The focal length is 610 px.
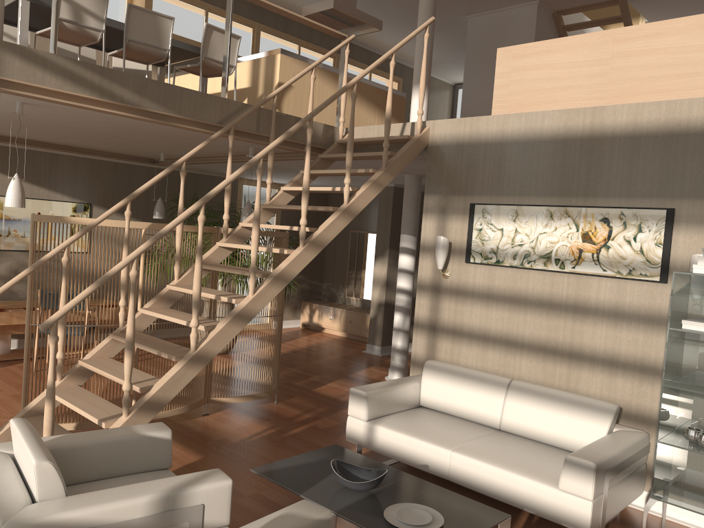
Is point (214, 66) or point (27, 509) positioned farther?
point (214, 66)

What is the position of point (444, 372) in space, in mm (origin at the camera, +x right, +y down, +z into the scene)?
(699, 818, 4606)

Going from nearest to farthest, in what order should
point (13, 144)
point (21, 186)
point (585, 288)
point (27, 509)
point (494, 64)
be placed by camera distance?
point (27, 509), point (585, 288), point (21, 186), point (13, 144), point (494, 64)

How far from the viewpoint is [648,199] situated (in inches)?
160

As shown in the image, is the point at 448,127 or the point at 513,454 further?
the point at 448,127

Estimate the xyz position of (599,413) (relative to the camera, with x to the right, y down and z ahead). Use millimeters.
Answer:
(1547, 936, 3816)

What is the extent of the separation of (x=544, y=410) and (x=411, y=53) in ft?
28.8

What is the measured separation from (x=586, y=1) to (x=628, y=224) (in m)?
5.57

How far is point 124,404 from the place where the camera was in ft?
11.3

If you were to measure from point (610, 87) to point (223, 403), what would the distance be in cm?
403

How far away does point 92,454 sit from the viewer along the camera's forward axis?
295 centimetres

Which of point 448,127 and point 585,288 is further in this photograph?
point 448,127

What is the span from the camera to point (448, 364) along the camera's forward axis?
4.64 meters

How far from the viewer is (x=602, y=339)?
14.0 feet

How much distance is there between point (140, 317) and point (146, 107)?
1.55 meters

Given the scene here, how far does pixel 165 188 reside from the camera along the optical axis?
848cm

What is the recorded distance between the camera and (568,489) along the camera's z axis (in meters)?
3.27

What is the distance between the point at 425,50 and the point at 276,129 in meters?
1.45

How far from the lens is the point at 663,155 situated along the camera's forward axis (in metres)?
4.01

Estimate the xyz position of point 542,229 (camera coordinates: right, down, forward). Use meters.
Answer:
(1.42, -0.25, 4.55)

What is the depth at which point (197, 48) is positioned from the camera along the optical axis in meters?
6.17

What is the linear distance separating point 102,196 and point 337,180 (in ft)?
10.2

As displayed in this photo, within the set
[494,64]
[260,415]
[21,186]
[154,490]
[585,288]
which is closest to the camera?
[154,490]
